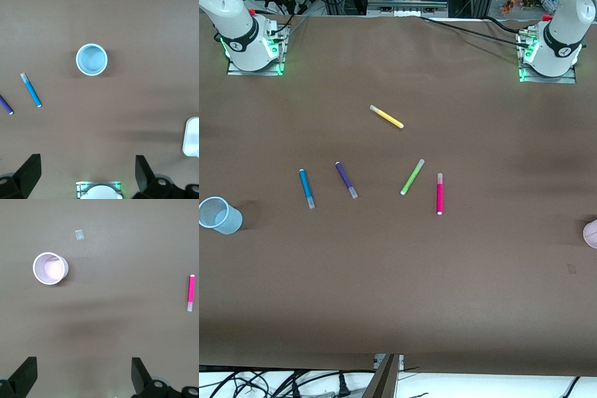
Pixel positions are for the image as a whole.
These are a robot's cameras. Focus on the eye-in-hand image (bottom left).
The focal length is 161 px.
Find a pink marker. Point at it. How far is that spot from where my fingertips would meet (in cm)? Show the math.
Where the fingertips would meet: at (84, 361), depth: about 16.4 cm
Pink marker: at (191, 293), depth: about 56.8 cm
Forward = object depth - fingertip depth = 56.8 - 16.4 = 40.4 cm
Right of the fingertips: about 35.5 cm
Down from the fingertips: about -8.7 cm
Total distance = sqrt(forward^2 + right^2 + down^2) = sqrt(40.4^2 + 35.5^2 + (-8.7)^2) = 54.5 cm
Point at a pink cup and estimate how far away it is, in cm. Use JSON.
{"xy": [65, 267], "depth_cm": 47.8}
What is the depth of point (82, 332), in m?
0.597
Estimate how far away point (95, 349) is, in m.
0.612
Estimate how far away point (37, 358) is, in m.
0.616
